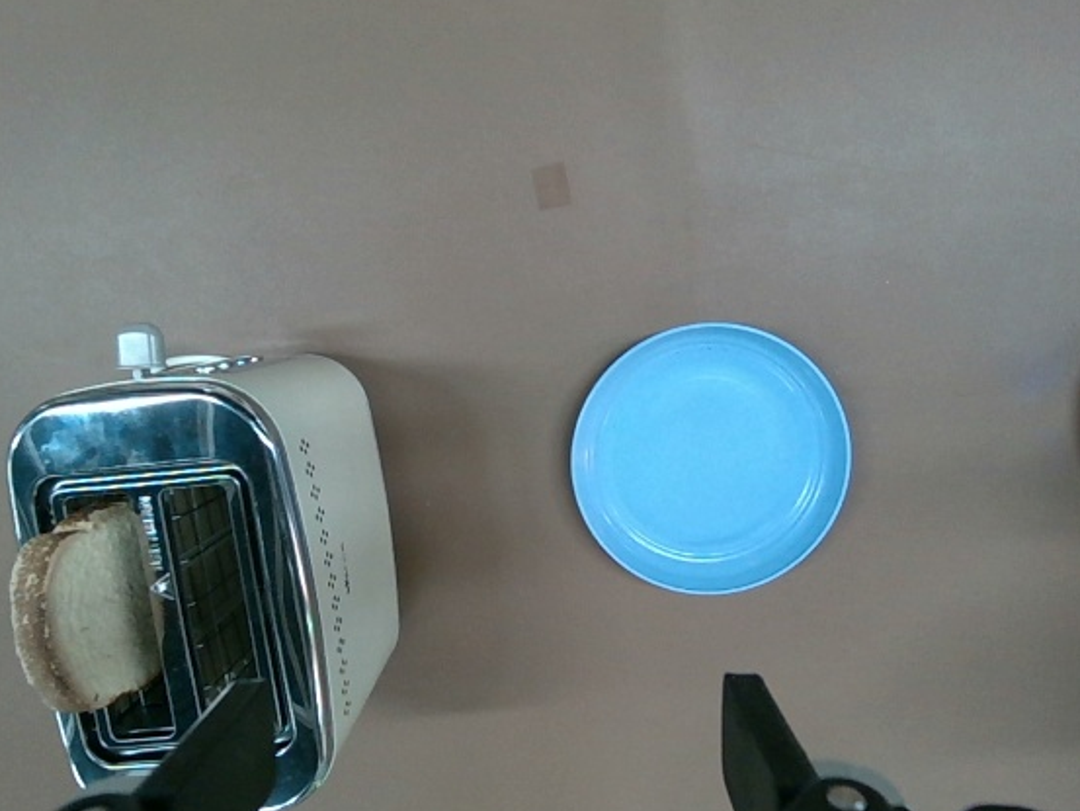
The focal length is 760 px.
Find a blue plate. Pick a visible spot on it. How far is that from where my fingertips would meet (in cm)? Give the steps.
Where the fingertips would meet: at (503, 691), depth ≈ 16.4 cm
Blue plate: at (711, 450), depth ≈ 55.3 cm
Forward = object depth - fingertip depth = 55.3 - 16.4 = 38.9 cm
Right of the fingertips ≈ 12.8 cm
Down from the fingertips ≈ -2.9 cm
Total distance = √(forward² + right² + down²) = √(38.9² + 12.8² + (-2.9)²) = 41.1 cm
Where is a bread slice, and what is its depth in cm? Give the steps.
Pixel: (86, 620)
Opposite edges: (67, 519), (102, 705)
Size in the image = √((102 - 67)² + (705 - 519)²) = 189 px
Actual size ≈ 9.7 cm
Distance = focal length · actual size / size in the image = 760 · 9.7 / 189 = 39.0 cm
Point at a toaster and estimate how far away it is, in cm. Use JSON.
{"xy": [243, 460], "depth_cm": 38.5}
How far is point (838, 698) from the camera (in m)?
0.589
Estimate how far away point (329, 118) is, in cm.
53.4
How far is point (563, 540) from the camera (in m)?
0.576
